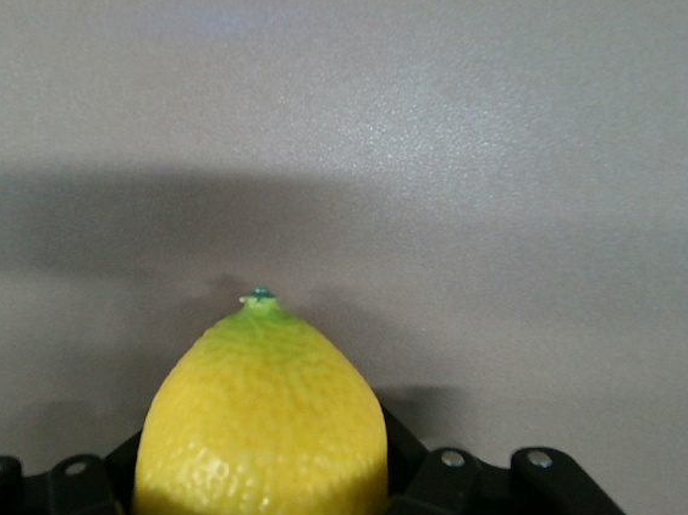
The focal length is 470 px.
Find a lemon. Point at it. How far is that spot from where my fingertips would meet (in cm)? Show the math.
Where the fingertips would meet: at (280, 404), depth: about 16.4 cm
Lemon: at (264, 426), depth: about 8.9 cm
Forward = object depth - fingertip depth = 8.9 - 16.4 = -7.5 cm
Right of the fingertips: about 0.2 cm
Down from the fingertips: about -2.3 cm
Distance = sqrt(forward^2 + right^2 + down^2) = sqrt((-7.5)^2 + 0.2^2 + (-2.3)^2) = 7.8 cm
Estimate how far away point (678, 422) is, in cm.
15.3
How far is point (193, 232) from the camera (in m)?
0.141
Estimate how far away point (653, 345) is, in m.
0.149
